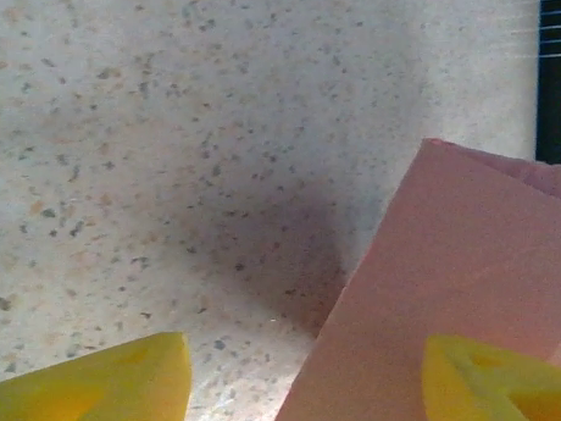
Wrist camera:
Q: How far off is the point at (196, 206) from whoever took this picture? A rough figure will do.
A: 0.15 meters
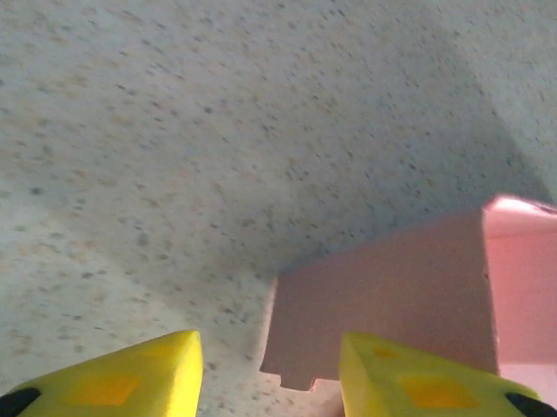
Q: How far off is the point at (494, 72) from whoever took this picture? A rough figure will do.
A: 0.29 meters
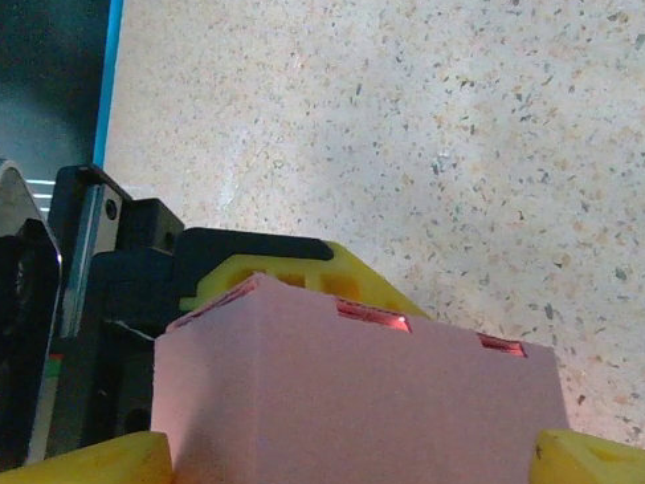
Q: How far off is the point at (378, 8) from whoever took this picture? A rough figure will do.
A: 0.24 meters
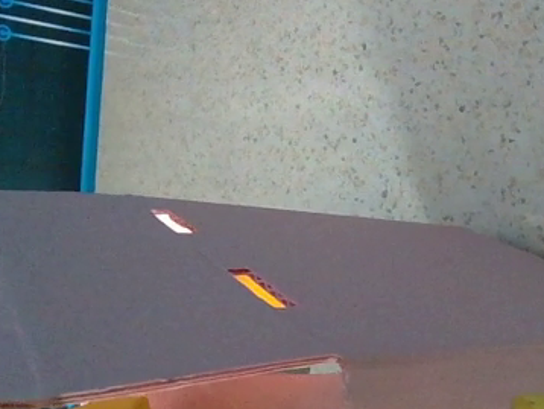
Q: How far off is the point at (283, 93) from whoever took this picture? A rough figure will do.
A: 0.39 meters
